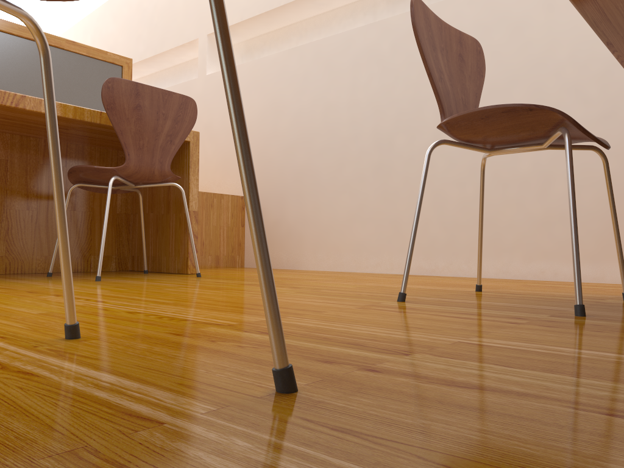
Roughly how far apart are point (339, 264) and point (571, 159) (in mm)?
1756

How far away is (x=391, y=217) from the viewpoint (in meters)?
2.51

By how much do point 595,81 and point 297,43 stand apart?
70.0 inches

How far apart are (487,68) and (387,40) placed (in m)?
0.54

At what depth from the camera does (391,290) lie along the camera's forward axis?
1476 mm

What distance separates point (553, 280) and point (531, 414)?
6.01 feet

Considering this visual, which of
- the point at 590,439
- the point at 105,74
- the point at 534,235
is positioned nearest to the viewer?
the point at 590,439

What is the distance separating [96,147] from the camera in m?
2.42

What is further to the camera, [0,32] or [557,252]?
[0,32]

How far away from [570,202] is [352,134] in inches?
69.2

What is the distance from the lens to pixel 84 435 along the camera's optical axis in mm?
323

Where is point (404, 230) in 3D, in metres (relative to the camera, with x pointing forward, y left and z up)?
(2.46, -0.42, 0.02)

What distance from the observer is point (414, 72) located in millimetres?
2454

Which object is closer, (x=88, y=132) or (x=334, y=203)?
(x=88, y=132)

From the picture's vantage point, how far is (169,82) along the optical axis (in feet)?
13.3

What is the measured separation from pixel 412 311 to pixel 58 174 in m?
0.64

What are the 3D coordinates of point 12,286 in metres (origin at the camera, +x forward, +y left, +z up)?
(1.51, 0.84, -0.15)

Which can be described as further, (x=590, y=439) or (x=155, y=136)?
(x=155, y=136)

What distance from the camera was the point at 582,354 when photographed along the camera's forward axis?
59 centimetres

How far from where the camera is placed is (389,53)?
2545mm

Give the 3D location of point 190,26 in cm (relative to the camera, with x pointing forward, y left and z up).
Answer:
(355, 80, 136)

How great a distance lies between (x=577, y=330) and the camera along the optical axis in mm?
773

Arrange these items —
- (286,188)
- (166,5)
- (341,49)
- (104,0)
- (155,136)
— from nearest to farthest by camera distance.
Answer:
(155,136) → (341,49) → (286,188) → (166,5) → (104,0)
